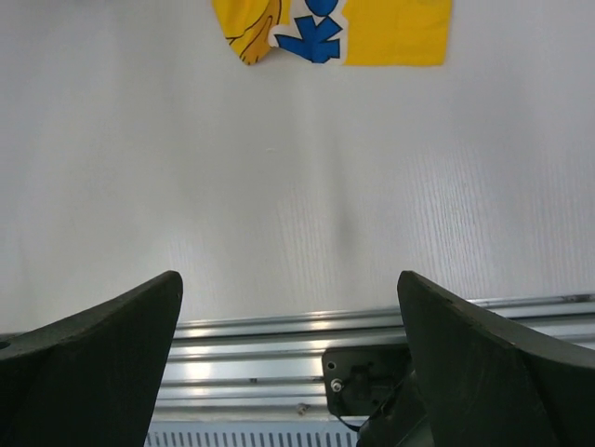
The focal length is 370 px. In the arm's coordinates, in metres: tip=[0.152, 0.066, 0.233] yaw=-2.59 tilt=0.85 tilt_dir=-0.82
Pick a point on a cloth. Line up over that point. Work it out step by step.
Cloth: pixel (339, 32)
Where the gripper would land: (338, 237)
Gap right in the image ≈ -0.001 m
Gap up in the image ≈ 0.200 m
Image right, in the arm's axes = (cos(yaw), sin(yaw)) = (cos(-2.59), sin(-2.59)) = (-0.852, -0.524)
Image up, in the arm's axes = (-sin(yaw), cos(yaw)) = (0.524, -0.852)
Move = gap right * image right + gap up * image up = -0.001 * (-0.852, -0.524) + 0.200 * (0.524, -0.852) = (0.106, -0.170) m
New position = tip + move = (0.152, 0.066) + (0.106, -0.170) = (0.258, -0.104) m
Distance to move = sqrt(0.106^2 + (-0.170)^2) = 0.200 m
Already lined up (within 0.02 m)? 0.200 >= 0.02, so no
